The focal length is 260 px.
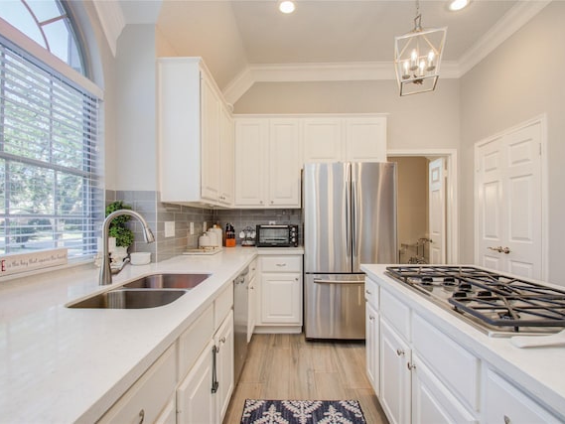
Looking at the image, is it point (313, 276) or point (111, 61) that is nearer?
point (111, 61)

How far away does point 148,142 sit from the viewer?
1895 millimetres

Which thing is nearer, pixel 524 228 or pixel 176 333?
pixel 176 333

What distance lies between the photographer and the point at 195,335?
0.98 m

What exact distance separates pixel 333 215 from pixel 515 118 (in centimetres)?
184

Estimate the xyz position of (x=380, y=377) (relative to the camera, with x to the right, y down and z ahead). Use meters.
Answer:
(0.57, 0.95, 1.50)

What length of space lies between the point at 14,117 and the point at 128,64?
36.4 inches

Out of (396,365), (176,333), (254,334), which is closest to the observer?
(176,333)

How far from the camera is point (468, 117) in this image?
9.86 feet

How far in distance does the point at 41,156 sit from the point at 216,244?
1.61 m

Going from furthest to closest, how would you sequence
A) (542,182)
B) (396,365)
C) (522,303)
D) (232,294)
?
(542,182) → (232,294) → (396,365) → (522,303)

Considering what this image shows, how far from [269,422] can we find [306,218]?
5.14 ft

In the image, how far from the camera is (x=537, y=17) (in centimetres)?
214

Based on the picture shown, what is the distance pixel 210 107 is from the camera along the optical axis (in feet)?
7.00

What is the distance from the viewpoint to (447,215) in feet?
10.6

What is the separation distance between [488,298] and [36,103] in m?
2.23

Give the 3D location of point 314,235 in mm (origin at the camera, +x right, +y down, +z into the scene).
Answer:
(306, 229, 2512)

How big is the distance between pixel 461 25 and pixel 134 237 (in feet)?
11.4

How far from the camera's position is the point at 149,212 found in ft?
6.20

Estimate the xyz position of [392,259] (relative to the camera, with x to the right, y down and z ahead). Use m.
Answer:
(1.04, 0.45, 2.46)

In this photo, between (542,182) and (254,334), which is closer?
(542,182)

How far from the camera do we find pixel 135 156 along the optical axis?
190 cm

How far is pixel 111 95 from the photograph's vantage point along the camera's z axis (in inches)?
73.7
